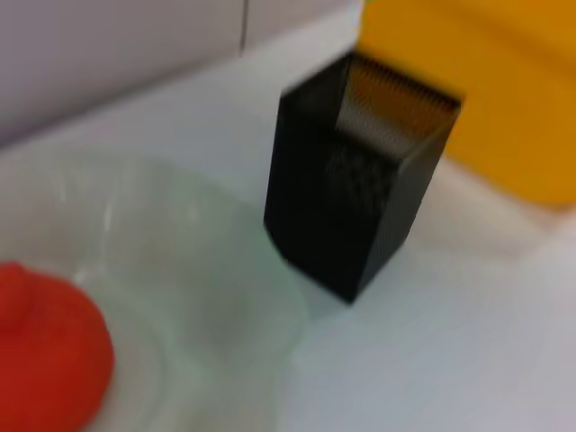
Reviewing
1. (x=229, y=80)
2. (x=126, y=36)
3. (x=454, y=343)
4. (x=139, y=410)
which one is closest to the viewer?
(x=139, y=410)

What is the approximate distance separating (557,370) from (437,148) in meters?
0.15

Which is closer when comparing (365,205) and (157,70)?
(365,205)

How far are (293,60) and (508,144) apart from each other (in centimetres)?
21.7

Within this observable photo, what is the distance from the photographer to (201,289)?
0.31 metres

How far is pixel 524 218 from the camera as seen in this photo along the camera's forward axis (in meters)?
0.41

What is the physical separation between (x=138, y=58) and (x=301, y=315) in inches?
10.71

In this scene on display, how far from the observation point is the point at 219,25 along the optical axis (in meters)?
0.47

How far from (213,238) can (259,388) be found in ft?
0.31

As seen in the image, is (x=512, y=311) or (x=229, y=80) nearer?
(x=512, y=311)

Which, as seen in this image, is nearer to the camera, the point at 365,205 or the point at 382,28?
the point at 365,205

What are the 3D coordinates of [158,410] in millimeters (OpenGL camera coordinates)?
(-60, -93, -268)

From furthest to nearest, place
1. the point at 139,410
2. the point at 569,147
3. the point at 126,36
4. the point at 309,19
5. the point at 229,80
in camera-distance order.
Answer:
the point at 309,19
the point at 229,80
the point at 126,36
the point at 569,147
the point at 139,410

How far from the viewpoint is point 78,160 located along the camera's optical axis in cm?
30.3

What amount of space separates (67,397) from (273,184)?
5.92 inches

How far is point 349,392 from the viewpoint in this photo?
0.950 feet

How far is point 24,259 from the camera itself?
306 mm

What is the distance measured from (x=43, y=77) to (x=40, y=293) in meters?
0.21

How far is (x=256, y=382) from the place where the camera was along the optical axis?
0.25 meters

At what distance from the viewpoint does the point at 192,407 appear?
0.884 ft

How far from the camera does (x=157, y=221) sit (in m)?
0.31

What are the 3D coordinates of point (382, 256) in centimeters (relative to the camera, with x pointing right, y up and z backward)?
(6.1, -2.3, -33.1)

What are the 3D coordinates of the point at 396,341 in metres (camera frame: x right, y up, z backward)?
(0.065, -0.070, -0.315)
